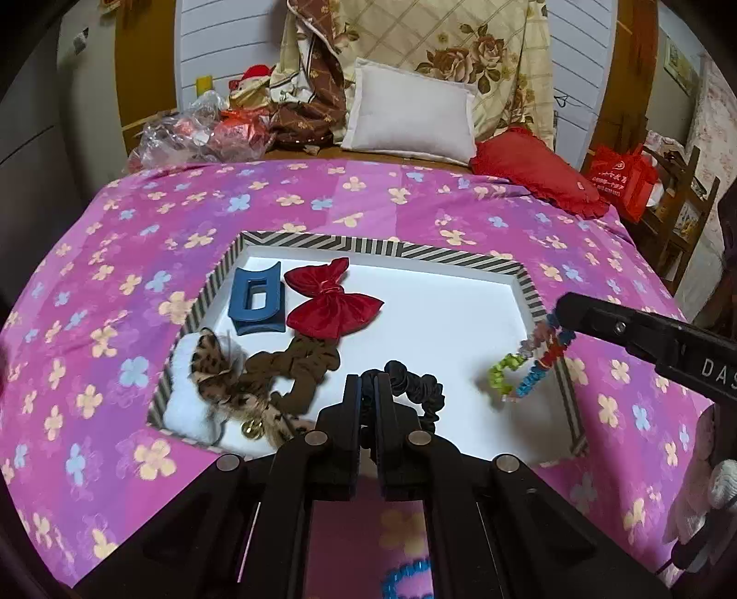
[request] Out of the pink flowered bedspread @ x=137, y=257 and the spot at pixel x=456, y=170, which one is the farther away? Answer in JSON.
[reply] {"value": "spot at pixel x=456, y=170"}
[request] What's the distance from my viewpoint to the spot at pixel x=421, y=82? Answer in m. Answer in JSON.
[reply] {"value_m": 0.680}
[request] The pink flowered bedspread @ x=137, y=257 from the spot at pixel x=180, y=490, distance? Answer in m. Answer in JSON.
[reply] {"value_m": 0.324}
